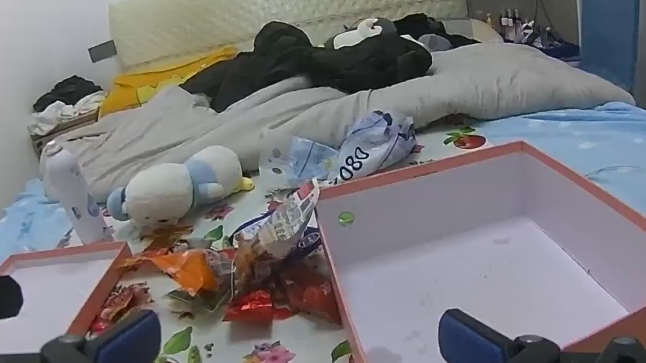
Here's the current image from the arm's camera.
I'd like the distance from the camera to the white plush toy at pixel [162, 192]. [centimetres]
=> The camera is 72.8 cm from the white plush toy at pixel [162, 192].
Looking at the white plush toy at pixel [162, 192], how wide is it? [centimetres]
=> Around 9.8 cm across.
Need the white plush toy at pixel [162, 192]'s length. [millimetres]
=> 263 mm, roughly.
